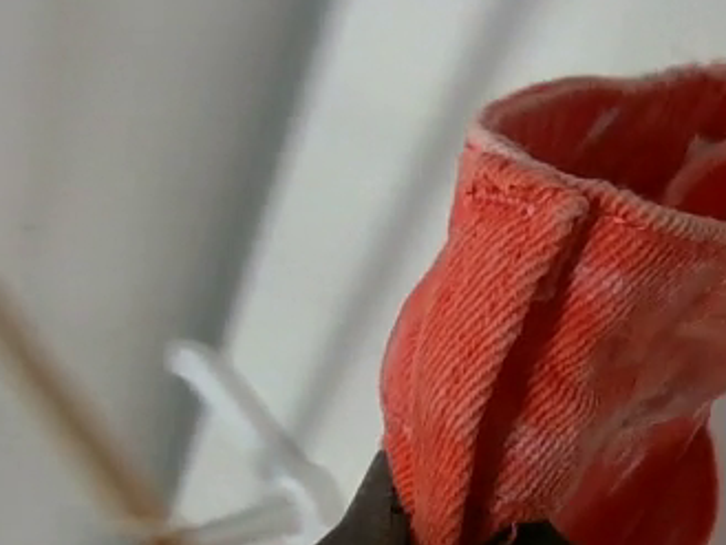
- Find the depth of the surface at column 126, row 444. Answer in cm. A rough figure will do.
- 85 cm
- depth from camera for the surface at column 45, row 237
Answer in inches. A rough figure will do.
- 25 in
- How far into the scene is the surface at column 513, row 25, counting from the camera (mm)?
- 469 mm
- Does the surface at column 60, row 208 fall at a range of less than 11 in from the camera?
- no
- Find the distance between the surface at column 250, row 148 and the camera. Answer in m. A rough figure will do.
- 0.68 m
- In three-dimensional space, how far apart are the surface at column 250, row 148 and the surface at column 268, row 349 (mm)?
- 157 mm
